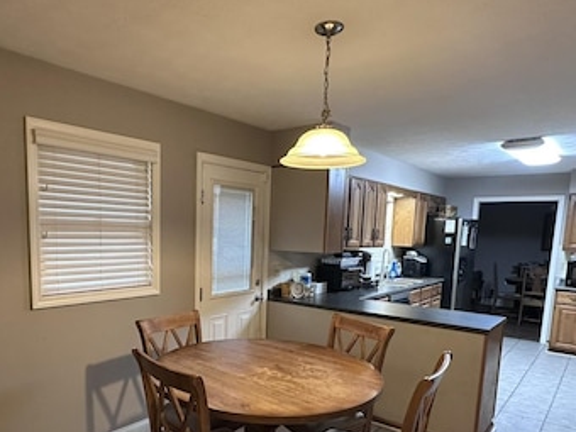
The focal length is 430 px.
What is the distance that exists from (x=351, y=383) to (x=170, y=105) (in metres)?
2.26

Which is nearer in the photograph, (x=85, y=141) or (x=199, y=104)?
(x=85, y=141)

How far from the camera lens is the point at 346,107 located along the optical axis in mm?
3508

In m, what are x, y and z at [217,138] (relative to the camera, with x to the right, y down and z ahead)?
(-0.60, -0.60, 3.54)

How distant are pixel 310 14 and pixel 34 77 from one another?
1.50 meters

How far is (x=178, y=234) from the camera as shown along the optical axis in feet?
10.3

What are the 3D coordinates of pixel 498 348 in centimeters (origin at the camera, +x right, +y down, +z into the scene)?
(153, 101, 331)

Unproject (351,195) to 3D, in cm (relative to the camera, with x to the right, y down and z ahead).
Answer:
(61, -16, 469)

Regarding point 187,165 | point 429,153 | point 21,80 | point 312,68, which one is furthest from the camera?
point 429,153

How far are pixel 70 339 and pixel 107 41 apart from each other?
1689 millimetres

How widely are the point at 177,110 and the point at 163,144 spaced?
11.5 inches

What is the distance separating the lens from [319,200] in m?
3.88

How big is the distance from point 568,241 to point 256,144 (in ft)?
15.0

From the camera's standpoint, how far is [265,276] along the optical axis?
13.3ft

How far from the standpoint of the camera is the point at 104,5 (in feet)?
6.14

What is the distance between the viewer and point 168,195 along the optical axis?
3.07 metres

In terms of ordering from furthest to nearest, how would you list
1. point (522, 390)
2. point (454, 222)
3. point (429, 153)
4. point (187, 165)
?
point (454, 222), point (429, 153), point (522, 390), point (187, 165)

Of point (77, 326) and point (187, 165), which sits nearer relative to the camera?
point (77, 326)

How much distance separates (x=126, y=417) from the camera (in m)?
2.70

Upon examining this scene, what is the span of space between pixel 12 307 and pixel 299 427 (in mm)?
1780

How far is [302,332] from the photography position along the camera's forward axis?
380 centimetres

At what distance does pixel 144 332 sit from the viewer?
235cm

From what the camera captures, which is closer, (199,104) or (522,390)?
(199,104)
